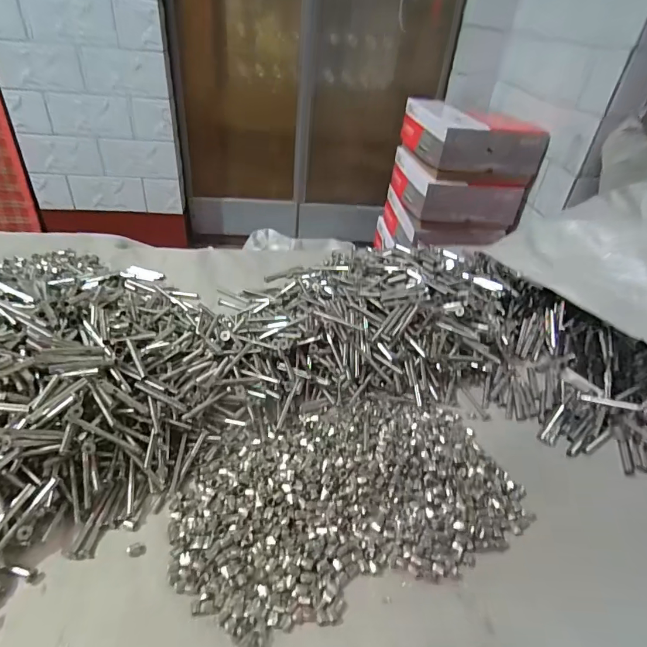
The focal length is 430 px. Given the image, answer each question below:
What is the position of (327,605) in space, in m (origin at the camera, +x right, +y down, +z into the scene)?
(0.003, 0.256, 0.388)

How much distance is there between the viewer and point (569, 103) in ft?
3.569

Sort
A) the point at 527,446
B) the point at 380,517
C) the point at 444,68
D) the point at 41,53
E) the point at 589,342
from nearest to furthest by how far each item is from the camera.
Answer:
the point at 380,517, the point at 527,446, the point at 589,342, the point at 41,53, the point at 444,68

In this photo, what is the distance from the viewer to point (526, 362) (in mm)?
675

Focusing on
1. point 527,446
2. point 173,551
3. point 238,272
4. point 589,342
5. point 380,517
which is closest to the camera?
point 173,551

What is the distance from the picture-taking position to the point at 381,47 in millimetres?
1445

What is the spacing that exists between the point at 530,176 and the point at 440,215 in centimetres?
25.4

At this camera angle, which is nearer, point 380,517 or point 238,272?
point 380,517

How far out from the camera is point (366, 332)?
61.5cm

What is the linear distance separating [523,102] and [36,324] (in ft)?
4.427

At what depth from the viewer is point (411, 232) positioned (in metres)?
1.329

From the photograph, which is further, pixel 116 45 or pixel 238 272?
pixel 116 45

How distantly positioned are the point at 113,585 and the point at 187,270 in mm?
556

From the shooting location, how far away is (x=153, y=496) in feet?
1.528

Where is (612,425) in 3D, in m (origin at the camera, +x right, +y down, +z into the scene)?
(0.376, 0.133, 0.568)

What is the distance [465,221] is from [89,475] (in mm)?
1177

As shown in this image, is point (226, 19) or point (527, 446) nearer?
point (527, 446)

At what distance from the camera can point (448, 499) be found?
0.480m

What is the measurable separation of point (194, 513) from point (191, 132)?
1460 millimetres

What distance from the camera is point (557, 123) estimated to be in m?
1.134

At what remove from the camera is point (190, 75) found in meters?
1.471

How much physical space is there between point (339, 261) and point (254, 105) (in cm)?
105.3

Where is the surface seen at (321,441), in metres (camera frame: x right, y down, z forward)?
(-0.003, 0.144, 0.526)
